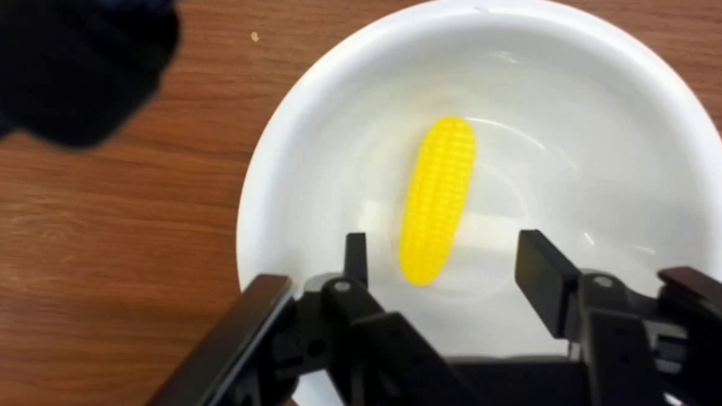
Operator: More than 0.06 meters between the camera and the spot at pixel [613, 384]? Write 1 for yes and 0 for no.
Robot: 1
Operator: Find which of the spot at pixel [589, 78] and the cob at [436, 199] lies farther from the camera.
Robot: Comparing the spot at pixel [589, 78] with the cob at [436, 199], the object at greater depth is the cob at [436, 199].
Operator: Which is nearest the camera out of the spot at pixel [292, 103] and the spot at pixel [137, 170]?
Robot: Of the spot at pixel [292, 103] and the spot at pixel [137, 170], the shallower in depth is the spot at pixel [292, 103].
